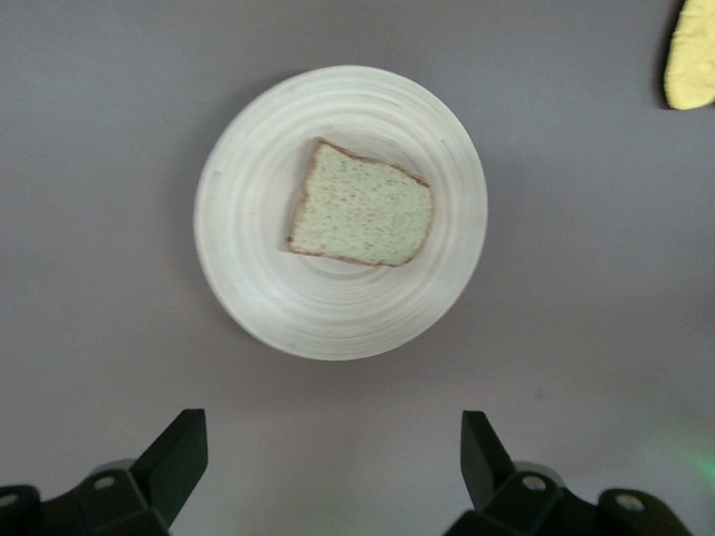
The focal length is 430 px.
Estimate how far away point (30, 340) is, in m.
0.430
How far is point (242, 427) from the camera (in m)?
0.529
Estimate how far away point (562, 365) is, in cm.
63.9
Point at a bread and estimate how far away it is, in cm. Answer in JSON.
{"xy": [363, 212], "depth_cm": 45.0}
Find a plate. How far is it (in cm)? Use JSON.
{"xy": [316, 307], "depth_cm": 48.5}
